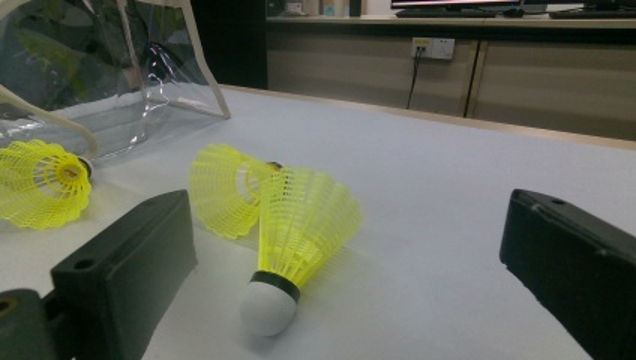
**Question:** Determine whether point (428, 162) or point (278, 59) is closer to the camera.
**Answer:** Point (428, 162).

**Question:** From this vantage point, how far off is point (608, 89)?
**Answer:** ~115.4 cm.

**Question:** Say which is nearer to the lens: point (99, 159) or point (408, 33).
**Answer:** Point (99, 159).

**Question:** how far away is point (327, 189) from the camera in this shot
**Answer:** ~18.0 cm.

